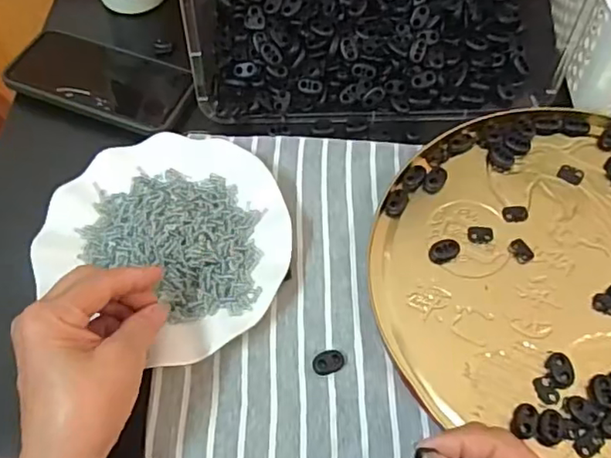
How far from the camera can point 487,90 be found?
50.6 cm

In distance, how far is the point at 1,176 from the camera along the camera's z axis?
48.0 cm

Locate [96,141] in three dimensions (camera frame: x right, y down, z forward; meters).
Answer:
(-0.195, -0.081, 0.537)

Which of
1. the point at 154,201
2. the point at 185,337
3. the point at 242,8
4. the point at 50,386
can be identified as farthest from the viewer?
the point at 242,8

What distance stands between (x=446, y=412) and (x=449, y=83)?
0.269m

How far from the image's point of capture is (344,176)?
1.573 ft

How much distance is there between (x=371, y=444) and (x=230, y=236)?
17.2cm

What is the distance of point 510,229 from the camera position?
452 mm

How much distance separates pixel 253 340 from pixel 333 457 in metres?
0.093

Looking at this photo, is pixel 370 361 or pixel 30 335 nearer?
pixel 30 335

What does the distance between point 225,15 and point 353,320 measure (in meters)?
0.274

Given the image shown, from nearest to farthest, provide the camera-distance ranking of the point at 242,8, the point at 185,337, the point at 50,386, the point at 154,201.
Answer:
the point at 50,386, the point at 185,337, the point at 154,201, the point at 242,8

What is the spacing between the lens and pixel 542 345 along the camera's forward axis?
16.20 inches

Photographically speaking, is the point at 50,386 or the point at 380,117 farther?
the point at 380,117

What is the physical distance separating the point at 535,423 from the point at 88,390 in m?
0.274

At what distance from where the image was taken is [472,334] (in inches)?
16.31

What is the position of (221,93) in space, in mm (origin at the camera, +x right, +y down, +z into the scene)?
(-71, -115, 491)

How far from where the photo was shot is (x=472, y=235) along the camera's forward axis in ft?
1.482

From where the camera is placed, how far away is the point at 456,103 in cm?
50.5

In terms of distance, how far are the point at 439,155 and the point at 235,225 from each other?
177 mm

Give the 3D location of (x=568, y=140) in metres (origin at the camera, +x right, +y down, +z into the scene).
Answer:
(0.218, -0.073, 0.497)

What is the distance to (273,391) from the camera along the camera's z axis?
0.396 meters

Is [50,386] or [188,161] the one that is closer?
[50,386]
